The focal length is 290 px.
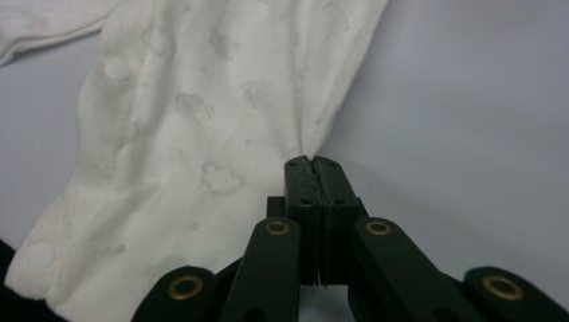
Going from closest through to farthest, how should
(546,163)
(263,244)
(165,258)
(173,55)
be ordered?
(263,244), (165,258), (546,163), (173,55)

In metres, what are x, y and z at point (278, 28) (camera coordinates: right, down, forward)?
(-0.003, -0.072, 0.156)

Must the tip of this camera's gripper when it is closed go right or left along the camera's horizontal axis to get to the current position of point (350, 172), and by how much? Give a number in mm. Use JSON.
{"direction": "right", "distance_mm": 22}

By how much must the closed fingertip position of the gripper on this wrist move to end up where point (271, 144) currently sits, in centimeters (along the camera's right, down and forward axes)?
(-1.4, -1.6, 1.0)

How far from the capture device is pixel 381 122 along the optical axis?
0.138 meters

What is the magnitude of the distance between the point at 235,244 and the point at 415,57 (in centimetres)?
12.2

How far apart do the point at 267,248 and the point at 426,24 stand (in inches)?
5.73

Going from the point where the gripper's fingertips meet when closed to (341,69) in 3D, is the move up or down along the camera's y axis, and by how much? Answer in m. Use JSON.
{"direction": "up", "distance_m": 0.052}

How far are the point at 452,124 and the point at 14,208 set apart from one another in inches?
7.81

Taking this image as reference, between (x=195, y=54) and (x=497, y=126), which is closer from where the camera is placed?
(x=497, y=126)

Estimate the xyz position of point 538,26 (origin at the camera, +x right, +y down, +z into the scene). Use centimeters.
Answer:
(12.8, -6.8, 14.5)

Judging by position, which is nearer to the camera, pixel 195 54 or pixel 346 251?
pixel 346 251

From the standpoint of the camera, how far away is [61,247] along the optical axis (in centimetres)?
10.6

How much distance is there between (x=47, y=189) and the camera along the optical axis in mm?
126

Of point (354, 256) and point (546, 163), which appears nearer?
point (354, 256)

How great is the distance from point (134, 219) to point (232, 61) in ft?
0.292

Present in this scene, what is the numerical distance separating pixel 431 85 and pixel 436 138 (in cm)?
2.7

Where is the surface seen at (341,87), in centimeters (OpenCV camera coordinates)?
(2.6, -3.3, 12.9)

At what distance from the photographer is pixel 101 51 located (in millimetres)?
144

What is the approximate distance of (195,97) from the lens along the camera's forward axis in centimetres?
14.2

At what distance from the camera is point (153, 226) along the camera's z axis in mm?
111

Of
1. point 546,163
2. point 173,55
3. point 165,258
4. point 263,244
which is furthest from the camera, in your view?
point 173,55

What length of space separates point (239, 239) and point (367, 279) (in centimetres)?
5.3

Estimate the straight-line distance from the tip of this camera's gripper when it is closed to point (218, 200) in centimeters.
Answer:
3.5

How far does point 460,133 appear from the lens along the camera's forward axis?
0.435 feet

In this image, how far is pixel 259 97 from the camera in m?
0.134

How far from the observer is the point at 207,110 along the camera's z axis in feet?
0.449
